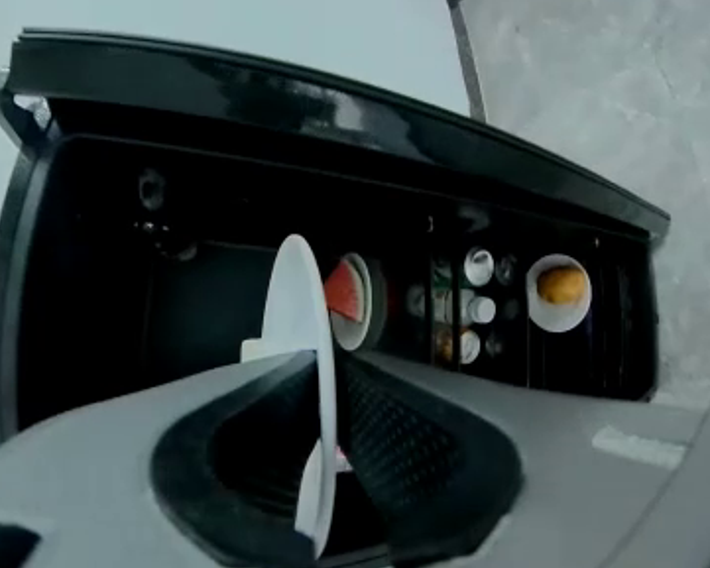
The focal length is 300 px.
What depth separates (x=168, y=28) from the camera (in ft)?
1.295

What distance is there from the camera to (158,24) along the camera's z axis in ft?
1.256

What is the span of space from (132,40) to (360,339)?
0.366 metres

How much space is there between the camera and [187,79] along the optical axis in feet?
0.390

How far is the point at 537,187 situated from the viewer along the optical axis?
24.7 centimetres

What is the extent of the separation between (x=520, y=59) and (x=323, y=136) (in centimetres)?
97.2

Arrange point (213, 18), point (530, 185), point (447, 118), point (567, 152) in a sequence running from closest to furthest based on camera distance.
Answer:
point (447, 118)
point (530, 185)
point (213, 18)
point (567, 152)

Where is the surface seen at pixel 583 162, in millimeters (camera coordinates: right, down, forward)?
(574, -265, 611)

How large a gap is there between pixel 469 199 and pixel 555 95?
736mm

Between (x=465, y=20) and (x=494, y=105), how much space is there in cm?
44.6

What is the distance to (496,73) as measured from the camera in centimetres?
80.0

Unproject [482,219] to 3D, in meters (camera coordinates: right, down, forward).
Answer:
(0.136, -0.064, 0.300)

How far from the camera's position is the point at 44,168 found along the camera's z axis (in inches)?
4.48

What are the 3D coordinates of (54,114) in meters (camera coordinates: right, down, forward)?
(-0.188, -0.096, 0.108)

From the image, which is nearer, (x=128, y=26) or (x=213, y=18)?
(x=128, y=26)

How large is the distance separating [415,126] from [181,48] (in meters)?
0.150

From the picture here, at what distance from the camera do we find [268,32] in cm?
50.5

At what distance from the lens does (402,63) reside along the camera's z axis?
698mm

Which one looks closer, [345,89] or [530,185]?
[345,89]

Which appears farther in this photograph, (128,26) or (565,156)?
(565,156)

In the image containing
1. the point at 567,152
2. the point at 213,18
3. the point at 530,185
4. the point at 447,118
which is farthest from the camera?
the point at 567,152

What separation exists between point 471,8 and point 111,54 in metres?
1.336

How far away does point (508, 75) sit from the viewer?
2.504ft
